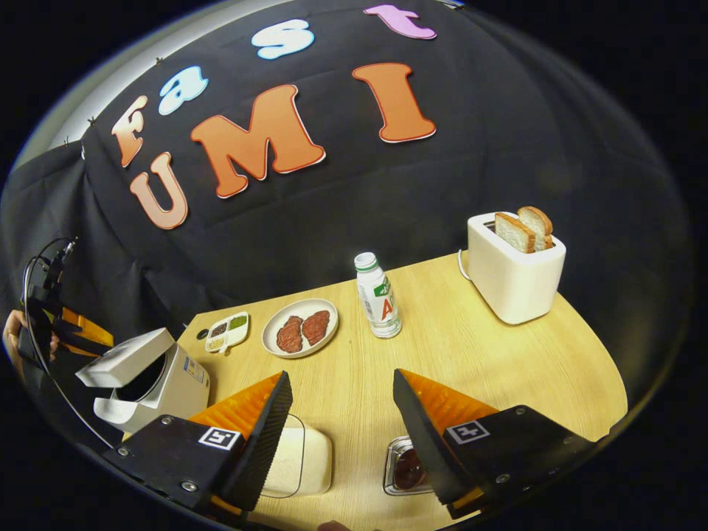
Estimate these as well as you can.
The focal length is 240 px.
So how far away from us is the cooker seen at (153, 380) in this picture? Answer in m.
about 0.274 meters

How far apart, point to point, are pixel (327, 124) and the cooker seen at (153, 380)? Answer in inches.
about 31.2 inches

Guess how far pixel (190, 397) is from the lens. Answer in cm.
about 31.5 centimeters

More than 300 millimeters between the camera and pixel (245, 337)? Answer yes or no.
yes

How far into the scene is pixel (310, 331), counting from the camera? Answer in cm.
about 52.4 centimeters

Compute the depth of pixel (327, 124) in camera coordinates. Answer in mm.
about 531 millimeters

